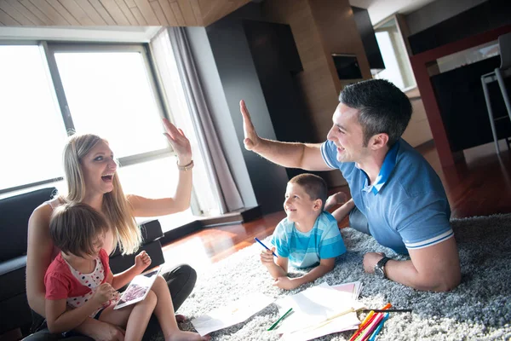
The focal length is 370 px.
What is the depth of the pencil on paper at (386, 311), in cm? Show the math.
Edges: (360, 311), (412, 311)
Actual size ≈ 15.4 cm
Size in the image = 412 - 360 = 52 px
Distance = focal length × actual size / size in the image = 370 × 15.4 / 52 = 109.6 cm
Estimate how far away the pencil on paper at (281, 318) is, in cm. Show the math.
Edges: (268, 331), (292, 308)
Actual size ≈ 11.3 cm
Size in the image = √((292 - 268)² + (331 - 308)²) = 33 px
Distance = focal length × actual size / size in the image = 370 × 11.3 / 33 = 126.7 cm
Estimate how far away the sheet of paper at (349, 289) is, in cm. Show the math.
Edges: (330, 285), (357, 298)
Actual size ≈ 10.9 cm
Size in the image = √((357 - 330)² + (298 - 285)²) = 30 px
Distance = focal length × actual size / size in the image = 370 × 10.9 / 30 = 134.4 cm
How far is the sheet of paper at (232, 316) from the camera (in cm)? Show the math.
Edges: (195, 329), (272, 297)
Actual size ≈ 31.8 cm
Size in the image = √((272 - 195)² + (329 - 297)²) = 83 px
Distance = focal length × actual size / size in the image = 370 × 31.8 / 83 = 141.8 cm
